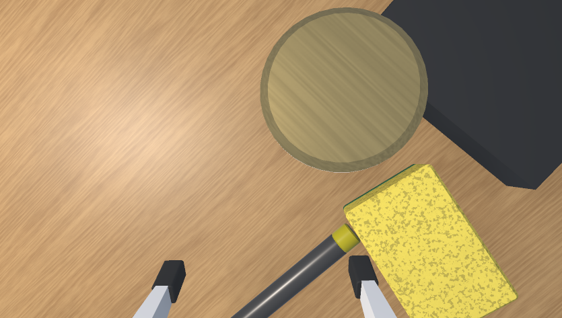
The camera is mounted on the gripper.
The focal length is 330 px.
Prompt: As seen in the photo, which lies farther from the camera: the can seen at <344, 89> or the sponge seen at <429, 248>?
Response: The sponge.

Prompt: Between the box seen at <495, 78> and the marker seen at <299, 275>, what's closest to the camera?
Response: The box.

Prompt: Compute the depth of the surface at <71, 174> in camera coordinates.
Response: ~0.276 metres.

